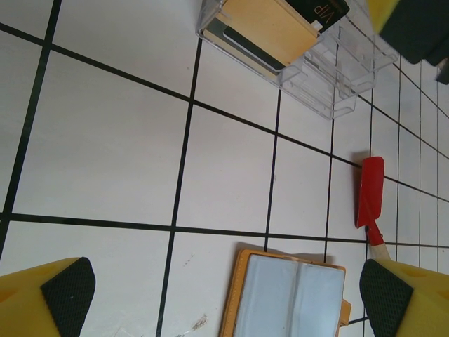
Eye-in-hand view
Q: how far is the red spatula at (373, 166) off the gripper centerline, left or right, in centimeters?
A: 19.7 cm right.
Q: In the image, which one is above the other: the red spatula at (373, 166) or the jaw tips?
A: The red spatula at (373, 166).
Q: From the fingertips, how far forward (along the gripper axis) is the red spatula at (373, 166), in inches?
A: 10.3 in.
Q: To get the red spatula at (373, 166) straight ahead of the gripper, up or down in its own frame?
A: Down.
